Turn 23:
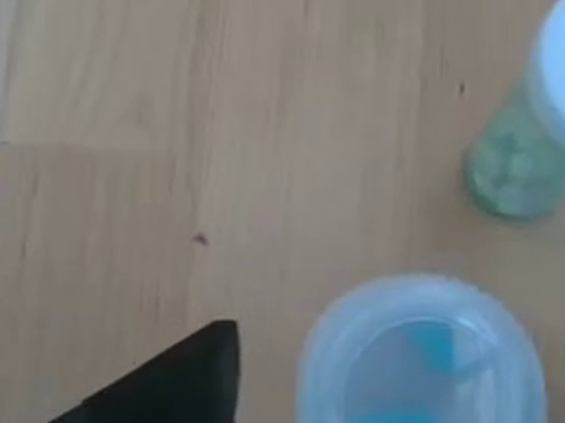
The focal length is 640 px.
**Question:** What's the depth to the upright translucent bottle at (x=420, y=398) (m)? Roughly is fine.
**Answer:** 0.08

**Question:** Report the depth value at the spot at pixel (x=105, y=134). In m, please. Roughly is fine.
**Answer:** 0.15

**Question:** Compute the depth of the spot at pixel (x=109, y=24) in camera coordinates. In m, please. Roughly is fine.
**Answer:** 0.15

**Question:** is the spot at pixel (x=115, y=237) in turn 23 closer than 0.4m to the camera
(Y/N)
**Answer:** Y

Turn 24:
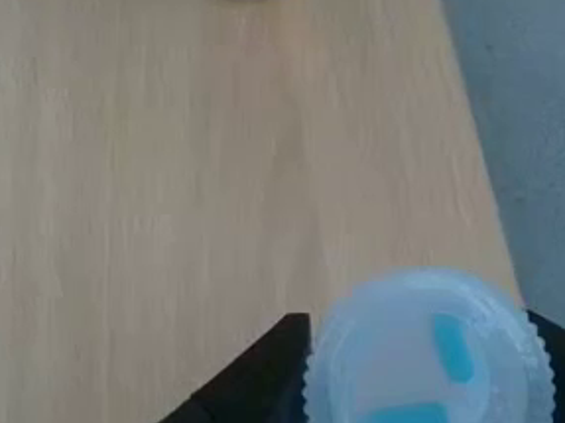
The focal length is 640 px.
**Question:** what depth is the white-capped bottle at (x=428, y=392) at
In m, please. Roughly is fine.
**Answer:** 0.08

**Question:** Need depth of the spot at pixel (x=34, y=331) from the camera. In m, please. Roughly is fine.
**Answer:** 0.15

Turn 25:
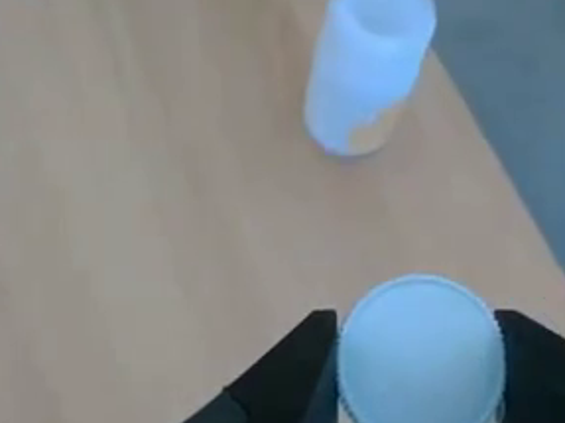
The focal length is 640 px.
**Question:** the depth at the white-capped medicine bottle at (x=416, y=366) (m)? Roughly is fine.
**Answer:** 0.09

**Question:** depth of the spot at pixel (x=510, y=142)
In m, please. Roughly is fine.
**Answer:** 1.41

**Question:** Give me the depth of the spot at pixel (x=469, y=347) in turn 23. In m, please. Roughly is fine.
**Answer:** 0.08

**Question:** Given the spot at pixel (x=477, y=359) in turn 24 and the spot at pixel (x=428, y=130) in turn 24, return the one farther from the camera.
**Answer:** spot at pixel (x=428, y=130) in turn 24

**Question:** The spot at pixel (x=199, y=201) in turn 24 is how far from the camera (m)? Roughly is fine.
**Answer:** 0.16

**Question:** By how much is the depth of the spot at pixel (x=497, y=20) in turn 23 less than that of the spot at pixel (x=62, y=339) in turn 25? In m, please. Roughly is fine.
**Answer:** 0.05

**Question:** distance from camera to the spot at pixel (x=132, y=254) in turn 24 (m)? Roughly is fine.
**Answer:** 0.16

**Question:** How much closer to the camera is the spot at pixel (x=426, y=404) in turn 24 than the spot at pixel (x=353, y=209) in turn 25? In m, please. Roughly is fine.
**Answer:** 0.15

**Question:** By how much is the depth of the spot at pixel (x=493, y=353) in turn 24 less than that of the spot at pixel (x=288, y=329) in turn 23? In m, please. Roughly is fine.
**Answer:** 0.06

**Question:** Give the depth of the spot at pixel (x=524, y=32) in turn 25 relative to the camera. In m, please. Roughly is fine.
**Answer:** 1.55

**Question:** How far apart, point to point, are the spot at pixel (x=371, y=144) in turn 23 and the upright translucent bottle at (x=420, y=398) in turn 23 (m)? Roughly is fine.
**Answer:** 0.08

